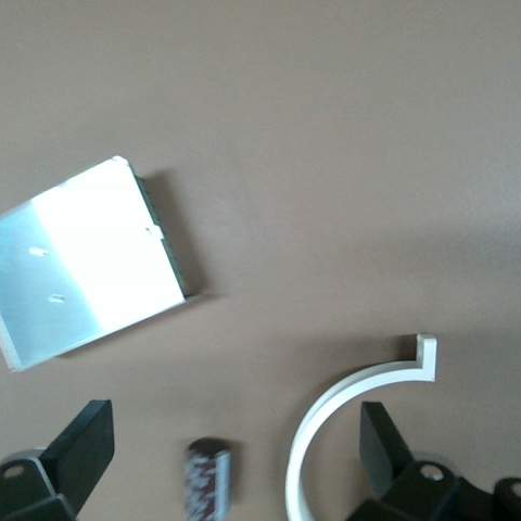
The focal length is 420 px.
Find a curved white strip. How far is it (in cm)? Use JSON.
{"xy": [381, 375], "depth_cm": 25.6}
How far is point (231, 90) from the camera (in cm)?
28.6
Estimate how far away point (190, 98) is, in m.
0.291
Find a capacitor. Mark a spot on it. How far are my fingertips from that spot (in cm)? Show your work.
Where the fingertips would meet: at (236, 424), depth ≈ 16.4 cm
Capacitor: at (207, 469), depth ≈ 27.4 cm
Ahead = object depth − fingertip depth = 27.4 − 16.4 = 11.0 cm
Right of the fingertips ≈ -2.6 cm
Down from the fingertips ≈ 7.1 cm
Total distance = √(ahead² + right² + down²) = √(11.0² + (-2.6)² + 7.1²) = 13.3 cm
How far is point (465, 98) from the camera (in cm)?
26.4
